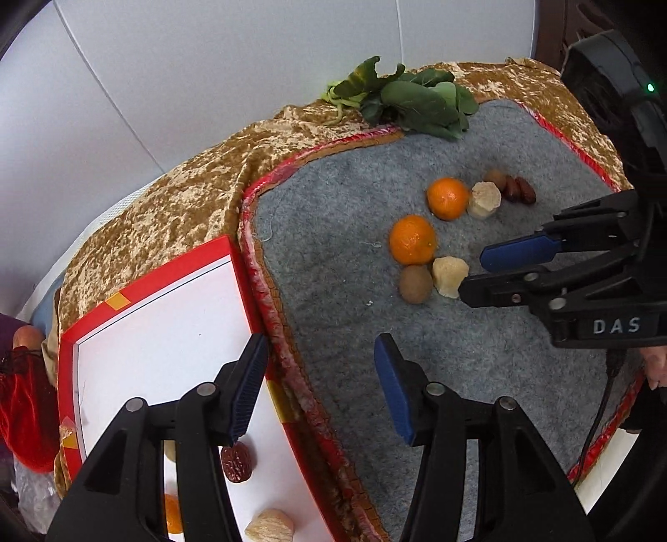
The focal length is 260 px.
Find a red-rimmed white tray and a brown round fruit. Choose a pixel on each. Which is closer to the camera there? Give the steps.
Red-rimmed white tray: at (165, 334), depth: about 18.5 cm
Brown round fruit: at (415, 284), depth: about 15.8 cm
Depths: 15.8 < 18.5
Closer: brown round fruit
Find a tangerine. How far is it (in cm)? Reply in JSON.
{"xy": [413, 242], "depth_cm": 16.0}
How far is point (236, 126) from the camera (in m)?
0.298
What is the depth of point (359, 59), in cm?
26.6
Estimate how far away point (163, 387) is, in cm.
16.1
